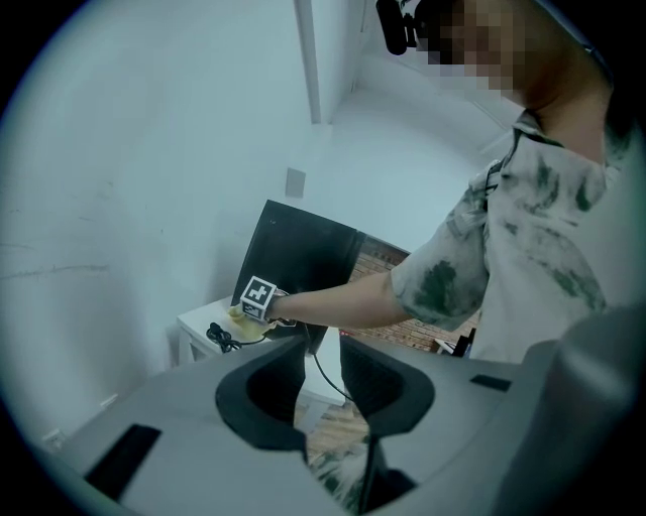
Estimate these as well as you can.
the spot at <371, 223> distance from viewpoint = 130.1 centimetres.
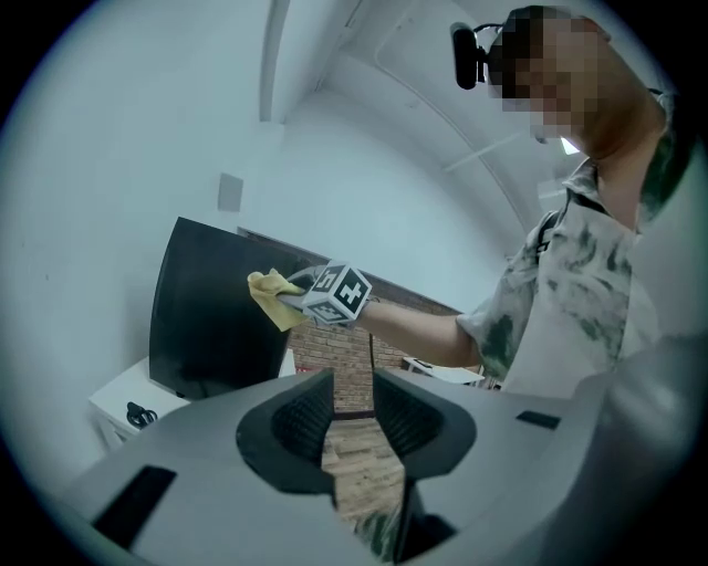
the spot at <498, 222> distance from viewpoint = 261.5 centimetres.
